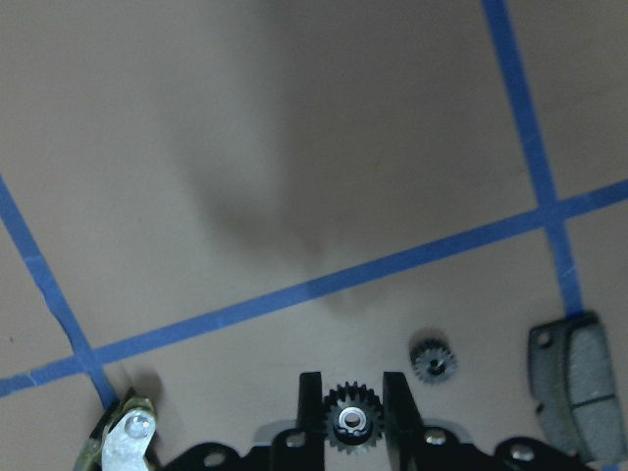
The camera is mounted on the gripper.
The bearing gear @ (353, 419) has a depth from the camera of 15 cm.
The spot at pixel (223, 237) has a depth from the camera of 22 cm.
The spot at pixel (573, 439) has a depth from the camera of 24 cm.
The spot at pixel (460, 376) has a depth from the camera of 24 cm.
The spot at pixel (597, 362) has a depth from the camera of 23 cm.
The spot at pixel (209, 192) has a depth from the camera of 21 cm.
